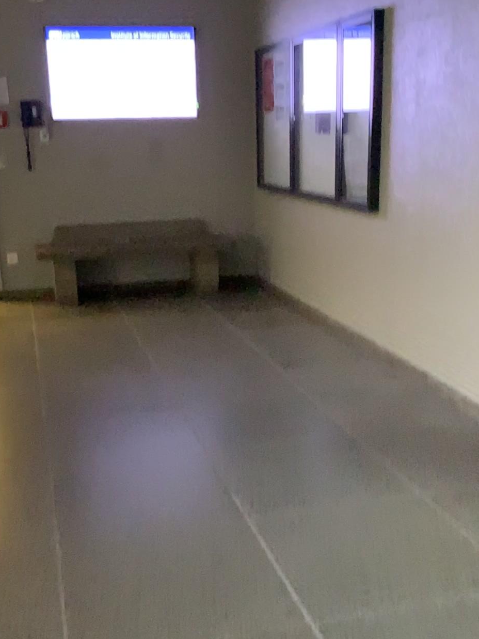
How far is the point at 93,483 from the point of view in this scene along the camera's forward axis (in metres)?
3.30

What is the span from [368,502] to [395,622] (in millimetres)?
785

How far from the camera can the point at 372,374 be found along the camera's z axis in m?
4.64

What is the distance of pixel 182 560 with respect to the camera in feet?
8.81

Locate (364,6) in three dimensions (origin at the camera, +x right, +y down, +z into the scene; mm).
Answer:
(735, -1834, 4923)

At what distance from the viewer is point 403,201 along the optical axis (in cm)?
461

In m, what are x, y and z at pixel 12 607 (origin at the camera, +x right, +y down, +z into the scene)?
(-0.69, 0.87, 2.44)

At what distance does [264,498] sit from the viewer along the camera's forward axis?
10.3 ft

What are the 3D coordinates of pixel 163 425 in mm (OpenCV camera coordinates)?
(-366, 509, 3925)

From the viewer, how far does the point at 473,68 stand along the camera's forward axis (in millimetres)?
3810

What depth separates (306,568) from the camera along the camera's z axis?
261cm

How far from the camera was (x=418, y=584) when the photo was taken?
8.22 feet

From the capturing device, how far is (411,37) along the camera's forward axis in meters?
4.38
